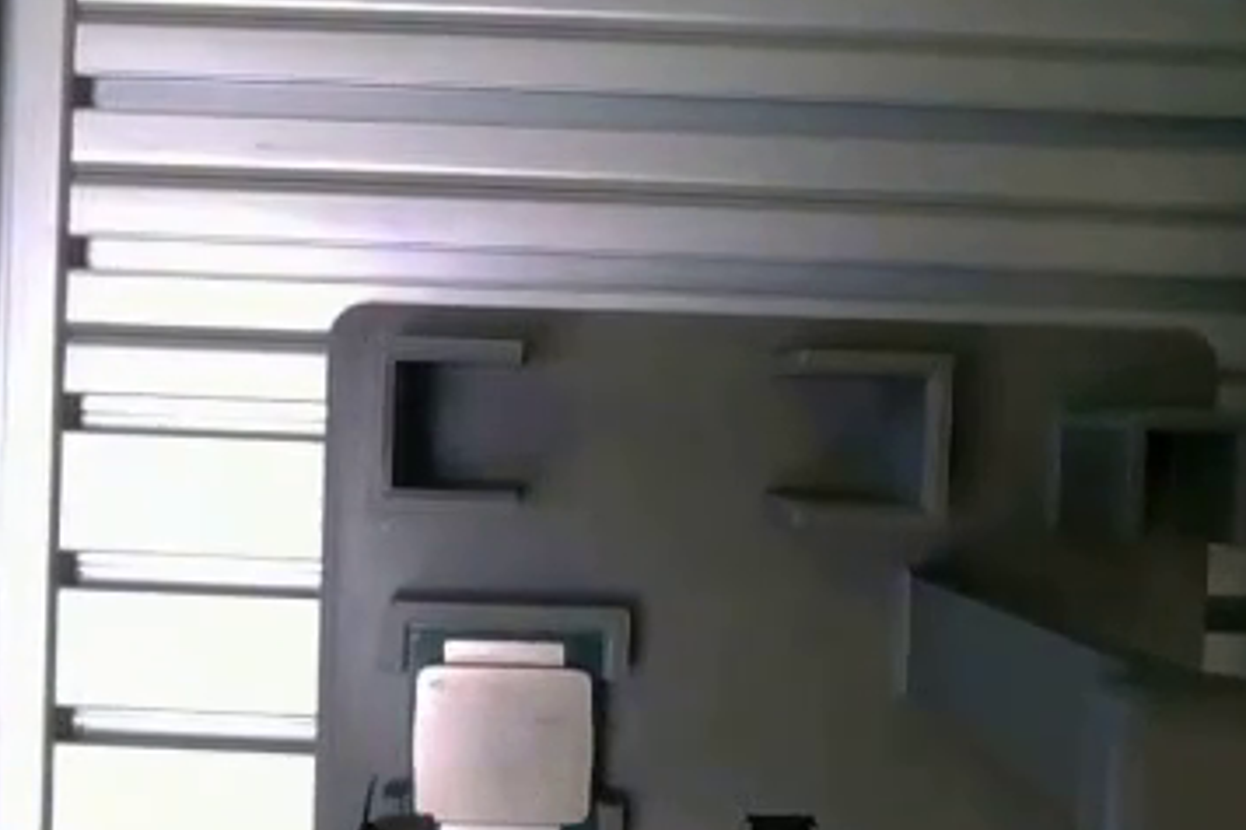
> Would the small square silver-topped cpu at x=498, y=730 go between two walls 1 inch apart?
no
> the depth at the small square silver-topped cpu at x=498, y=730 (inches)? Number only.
12.8
